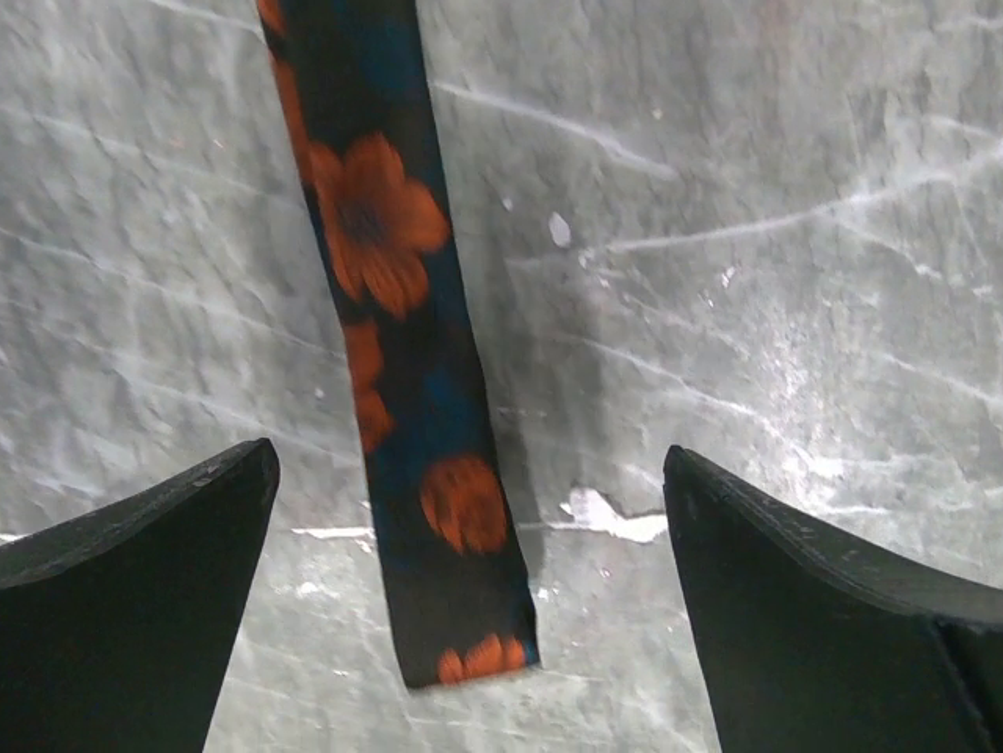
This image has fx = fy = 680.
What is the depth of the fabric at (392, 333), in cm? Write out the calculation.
Real size ≈ 3.2 cm
Edges: (347, 343), (468, 317)
Apparent size = √((468 - 347)² + (343 - 317)²) = 124 px
Distance = focal length · real size / apparent size = 680 · 3.2 / 124 = 17.5 cm
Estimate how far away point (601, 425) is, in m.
0.19
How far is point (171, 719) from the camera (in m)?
0.10
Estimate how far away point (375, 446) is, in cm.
18.0
